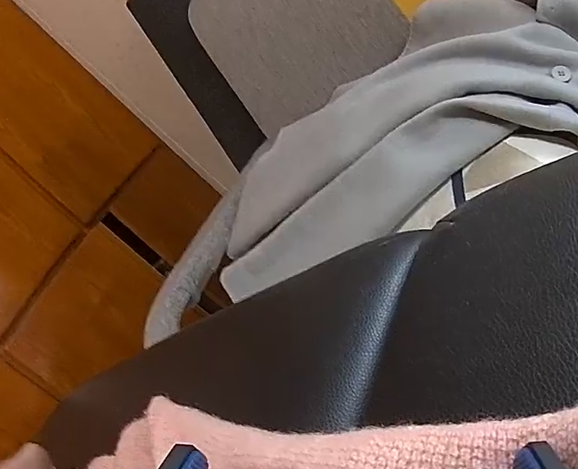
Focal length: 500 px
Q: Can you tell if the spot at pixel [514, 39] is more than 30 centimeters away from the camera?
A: Yep
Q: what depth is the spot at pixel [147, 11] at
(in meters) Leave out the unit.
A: 1.040
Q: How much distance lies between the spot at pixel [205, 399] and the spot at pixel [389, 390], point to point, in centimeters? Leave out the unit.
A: 17.4
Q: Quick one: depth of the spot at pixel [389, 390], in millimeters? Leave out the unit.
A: 198
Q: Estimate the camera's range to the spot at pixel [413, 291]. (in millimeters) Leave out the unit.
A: 235
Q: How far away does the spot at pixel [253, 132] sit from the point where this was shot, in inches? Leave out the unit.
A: 42.0
